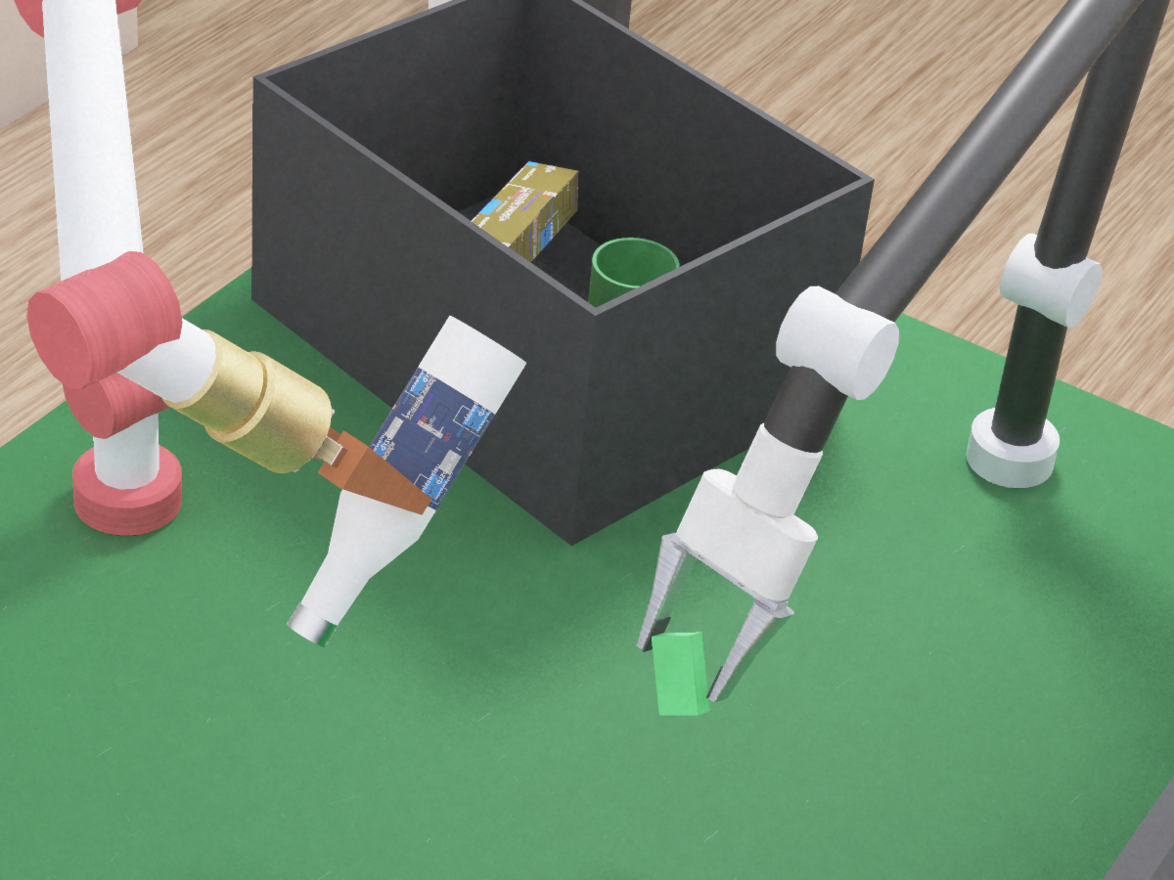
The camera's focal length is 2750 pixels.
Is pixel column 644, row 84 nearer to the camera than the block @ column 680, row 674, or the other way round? The block @ column 680, row 674
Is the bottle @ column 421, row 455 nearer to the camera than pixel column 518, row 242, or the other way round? The bottle @ column 421, row 455
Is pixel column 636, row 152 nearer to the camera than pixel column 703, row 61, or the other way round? Pixel column 636, row 152
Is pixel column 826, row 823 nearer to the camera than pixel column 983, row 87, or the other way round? Pixel column 826, row 823
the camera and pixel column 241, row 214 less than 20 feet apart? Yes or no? Yes
